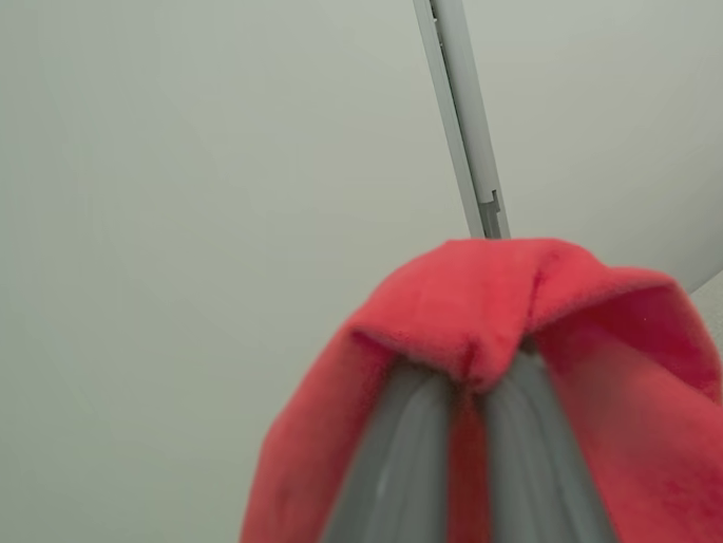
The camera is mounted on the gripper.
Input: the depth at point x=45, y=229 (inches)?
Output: About 20.5 inches.
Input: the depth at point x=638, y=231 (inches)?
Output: About 35.4 inches.
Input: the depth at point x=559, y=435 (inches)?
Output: About 2.5 inches.
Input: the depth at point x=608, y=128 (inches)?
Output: About 32.3 inches.
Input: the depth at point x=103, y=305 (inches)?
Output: About 21.6 inches.
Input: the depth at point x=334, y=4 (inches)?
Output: About 23.4 inches.
